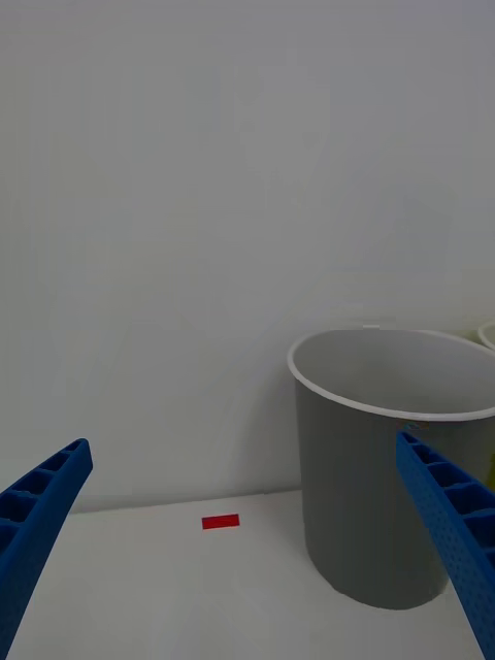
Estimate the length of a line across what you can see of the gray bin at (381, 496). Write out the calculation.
Real size ≈ 28.5 cm
Opposite edges: (390, 329), (390, 608)
Size in the image = 608 - 329 = 279 px
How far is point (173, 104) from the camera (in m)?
0.399
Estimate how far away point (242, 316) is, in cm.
47.3
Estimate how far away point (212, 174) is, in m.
0.423
